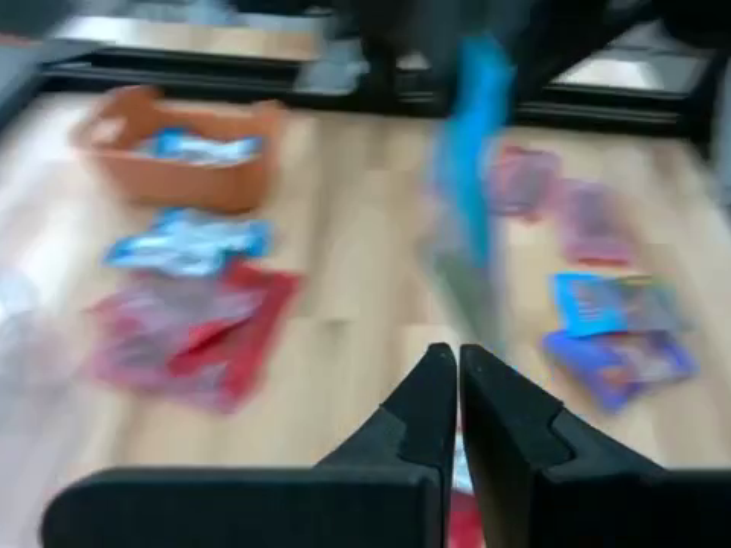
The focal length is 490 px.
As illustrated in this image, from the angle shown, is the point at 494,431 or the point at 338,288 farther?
the point at 338,288

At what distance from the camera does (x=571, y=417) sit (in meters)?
0.07

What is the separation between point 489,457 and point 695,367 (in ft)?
1.15

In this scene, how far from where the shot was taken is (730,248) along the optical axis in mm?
426

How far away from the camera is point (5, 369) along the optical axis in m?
0.35

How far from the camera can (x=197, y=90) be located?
559 millimetres

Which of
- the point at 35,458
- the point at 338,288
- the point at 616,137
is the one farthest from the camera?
the point at 616,137

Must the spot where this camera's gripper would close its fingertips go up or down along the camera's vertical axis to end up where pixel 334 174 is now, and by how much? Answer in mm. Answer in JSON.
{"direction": "up", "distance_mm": 117}

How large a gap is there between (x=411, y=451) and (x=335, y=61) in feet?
1.94

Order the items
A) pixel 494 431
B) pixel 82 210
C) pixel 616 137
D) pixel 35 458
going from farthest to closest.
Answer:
pixel 616 137, pixel 82 210, pixel 35 458, pixel 494 431

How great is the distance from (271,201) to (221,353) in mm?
166

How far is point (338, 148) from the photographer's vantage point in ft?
1.69

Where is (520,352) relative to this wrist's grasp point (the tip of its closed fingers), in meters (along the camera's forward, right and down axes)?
(0.251, 0.095, 0.039)

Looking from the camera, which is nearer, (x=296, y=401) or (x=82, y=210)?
(x=296, y=401)

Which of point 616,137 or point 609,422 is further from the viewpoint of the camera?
point 616,137

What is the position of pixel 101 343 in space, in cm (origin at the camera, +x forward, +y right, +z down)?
(36.3, -18.4, 4.9)

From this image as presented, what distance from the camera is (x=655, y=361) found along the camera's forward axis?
344 mm

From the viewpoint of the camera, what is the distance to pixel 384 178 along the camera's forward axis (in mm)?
486

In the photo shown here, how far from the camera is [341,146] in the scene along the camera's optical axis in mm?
519

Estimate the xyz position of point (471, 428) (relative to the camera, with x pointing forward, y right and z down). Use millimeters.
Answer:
(87, 19, 28)

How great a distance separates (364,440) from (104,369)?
1.106ft

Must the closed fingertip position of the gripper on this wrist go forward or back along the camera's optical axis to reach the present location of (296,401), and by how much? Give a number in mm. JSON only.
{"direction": "forward", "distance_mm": 228}

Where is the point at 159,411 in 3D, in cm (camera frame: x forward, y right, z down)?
(33.3, -13.3, 9.0)

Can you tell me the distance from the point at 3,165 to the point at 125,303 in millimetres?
232

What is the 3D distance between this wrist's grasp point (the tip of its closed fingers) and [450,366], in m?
0.02

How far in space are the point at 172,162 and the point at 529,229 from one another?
30.8 cm

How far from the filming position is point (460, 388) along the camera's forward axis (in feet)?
0.29
